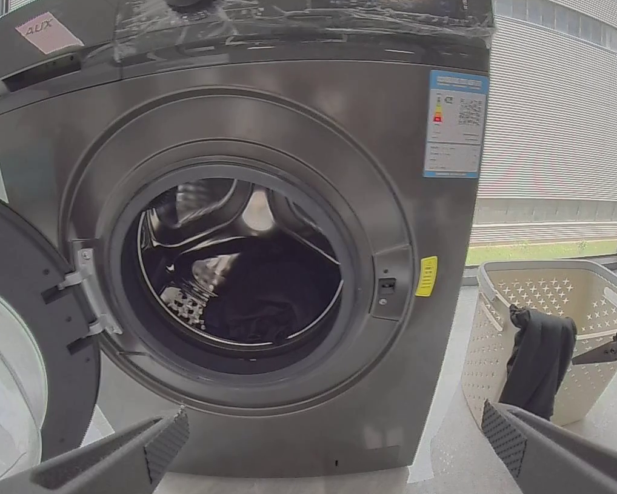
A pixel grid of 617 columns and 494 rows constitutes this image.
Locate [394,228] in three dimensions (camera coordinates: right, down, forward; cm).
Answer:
(9.6, -2.1, 34.5)

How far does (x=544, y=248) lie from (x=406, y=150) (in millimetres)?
1407

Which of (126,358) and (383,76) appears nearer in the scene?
(383,76)

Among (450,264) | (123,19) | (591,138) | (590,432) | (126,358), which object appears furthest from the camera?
(591,138)

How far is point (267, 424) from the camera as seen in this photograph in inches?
18.67

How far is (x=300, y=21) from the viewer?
247mm

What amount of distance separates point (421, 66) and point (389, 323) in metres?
0.305

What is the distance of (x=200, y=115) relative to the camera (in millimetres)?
296

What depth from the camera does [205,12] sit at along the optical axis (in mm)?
242

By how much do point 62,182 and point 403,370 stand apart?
511 millimetres

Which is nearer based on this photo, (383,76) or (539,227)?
(383,76)

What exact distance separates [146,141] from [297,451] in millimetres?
543

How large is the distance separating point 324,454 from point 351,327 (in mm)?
301

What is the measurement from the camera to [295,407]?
0.459m

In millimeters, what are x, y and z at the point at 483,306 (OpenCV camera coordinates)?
(374, 127, 606)

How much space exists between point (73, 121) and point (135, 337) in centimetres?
28.6

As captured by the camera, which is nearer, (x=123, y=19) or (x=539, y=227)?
(x=123, y=19)

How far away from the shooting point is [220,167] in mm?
314

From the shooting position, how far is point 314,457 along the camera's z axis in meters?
0.518

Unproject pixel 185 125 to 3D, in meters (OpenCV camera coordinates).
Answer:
(-0.126, -0.124, 0.301)

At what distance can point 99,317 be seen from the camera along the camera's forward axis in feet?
1.275

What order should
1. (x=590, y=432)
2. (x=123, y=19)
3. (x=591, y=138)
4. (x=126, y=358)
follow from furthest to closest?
(x=591, y=138)
(x=590, y=432)
(x=126, y=358)
(x=123, y=19)

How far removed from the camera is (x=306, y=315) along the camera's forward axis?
0.495 meters
